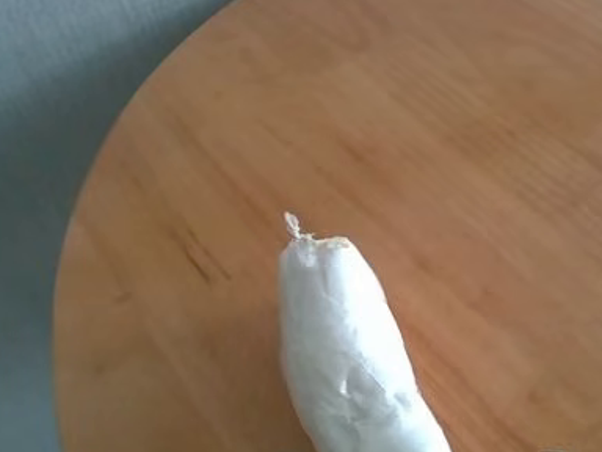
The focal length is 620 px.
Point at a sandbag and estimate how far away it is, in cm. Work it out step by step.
Pixel: (369, 394)
Endpoints: (304, 429), (415, 381)
Size in the image = √((415 − 304)² + (429 − 381)²) = 121 px
Actual size ≈ 4.2 cm
Depth = focal length × actual size ÷ size in the image = 620 × 4.2 ÷ 121 = 21.5 cm
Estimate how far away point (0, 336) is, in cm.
62.1
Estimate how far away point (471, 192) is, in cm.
31.2
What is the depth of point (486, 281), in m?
0.28
